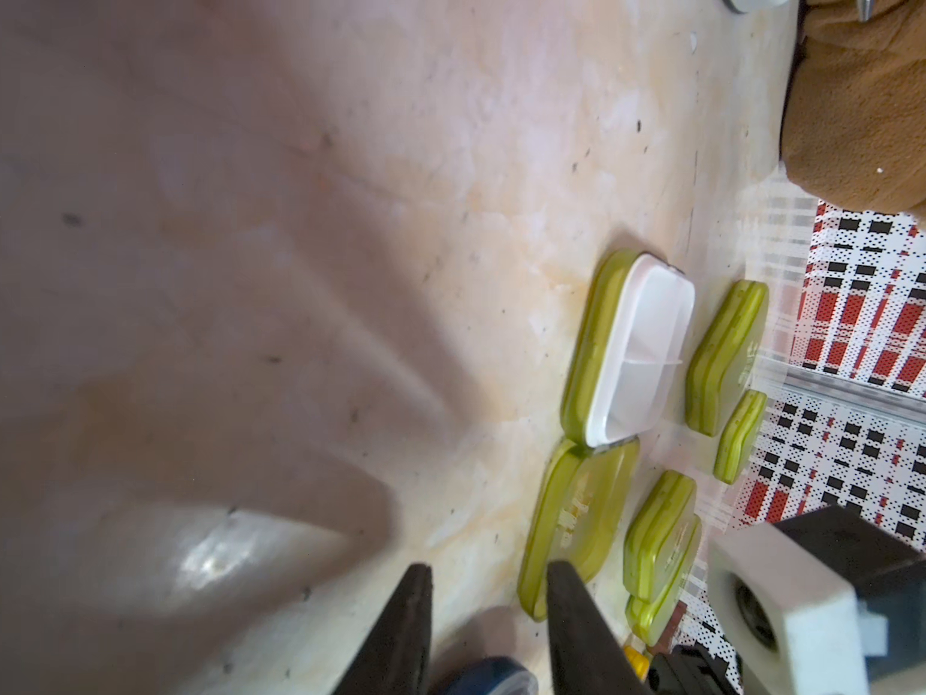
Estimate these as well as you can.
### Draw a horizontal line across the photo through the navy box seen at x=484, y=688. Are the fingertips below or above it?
Above.

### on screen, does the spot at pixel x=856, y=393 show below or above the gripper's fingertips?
Above.

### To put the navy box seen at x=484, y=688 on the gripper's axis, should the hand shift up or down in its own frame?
Down.

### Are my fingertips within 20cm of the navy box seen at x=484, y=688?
Yep.

